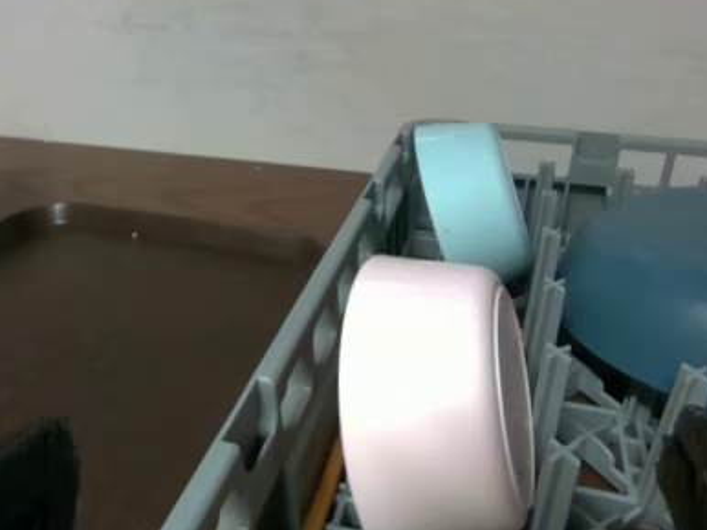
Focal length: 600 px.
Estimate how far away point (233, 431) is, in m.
0.20
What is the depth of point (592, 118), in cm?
55.9
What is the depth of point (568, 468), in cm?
19.7
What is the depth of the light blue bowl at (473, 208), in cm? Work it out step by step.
Actual size: about 4.9 cm
Opposite edges: (431, 213), (514, 189)
Size in the image = sqrt((514 - 431)^2 + (213 - 189)^2) = 86 px
Depth = focal length * actual size / size in the image = 600 * 4.9 / 86 = 34.2 cm
